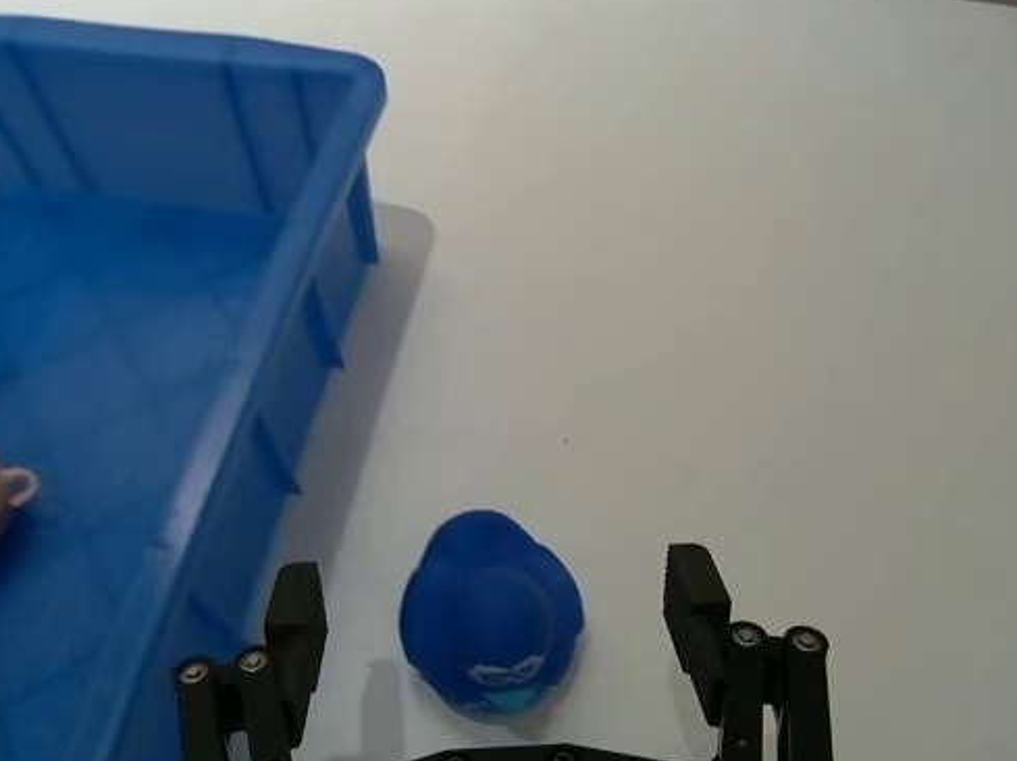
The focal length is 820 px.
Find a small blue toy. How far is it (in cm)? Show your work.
Position in the image: (491, 606)
Opposite edges: (424, 553), (557, 686)
Span in the image = √((557 − 424)² + (686 − 553)²) = 188 px
Actual span ≈ 4.7 cm
Depth = focal length × actual span / span in the image = 820 × 4.7 / 188 = 20.5 cm
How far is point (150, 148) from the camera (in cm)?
29.5
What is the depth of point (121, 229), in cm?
31.1
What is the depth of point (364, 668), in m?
0.222
